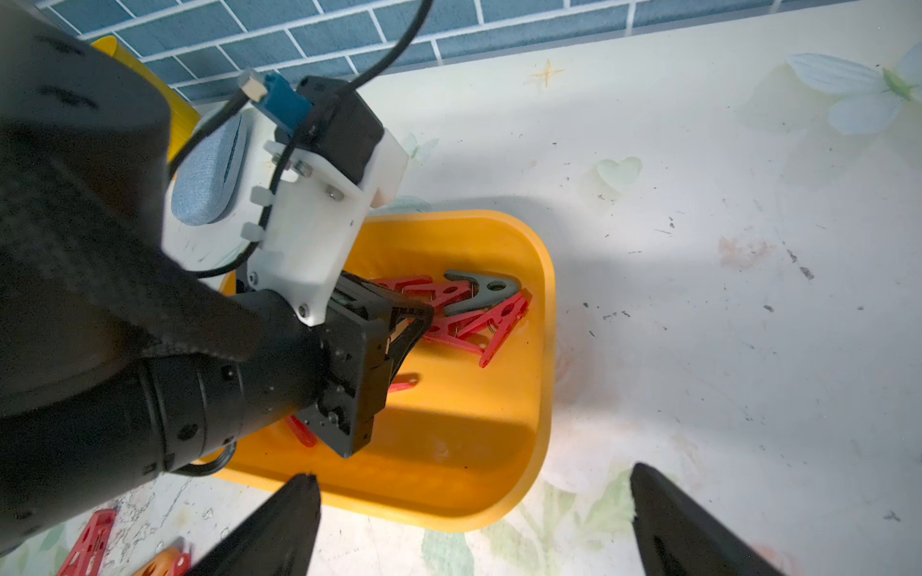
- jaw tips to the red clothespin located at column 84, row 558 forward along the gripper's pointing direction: 8.3 centimetres
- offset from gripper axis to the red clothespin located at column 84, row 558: 31.4 centimetres left / 20.8 centimetres down
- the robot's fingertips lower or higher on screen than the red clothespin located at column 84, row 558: higher
